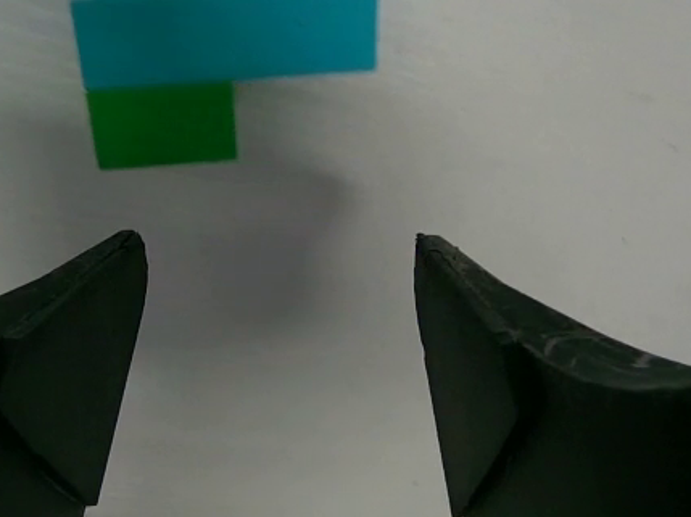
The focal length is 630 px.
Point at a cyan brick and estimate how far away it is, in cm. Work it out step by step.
Location: (192, 21)
Edges: (74, 25), (376, 5)
Size in pixels = sqrt((376 - 74)**2 + (25 - 5)**2) = 303 px
Real size ~ 6.3 cm
Depth = focal length * real size / size in pixels = 630 * 6.3 / 303 = 13.1 cm
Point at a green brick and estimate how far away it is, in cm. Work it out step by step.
Location: (174, 123)
Edges: (92, 130), (234, 121)
Size in pixels = sqrt((234 - 92)**2 + (130 - 121)**2) = 142 px
Real size ~ 3.1 cm
Depth = focal length * real size / size in pixels = 630 * 3.1 / 142 = 13.8 cm
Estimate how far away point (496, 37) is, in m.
0.174
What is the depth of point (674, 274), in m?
0.224
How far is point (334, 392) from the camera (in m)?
0.227
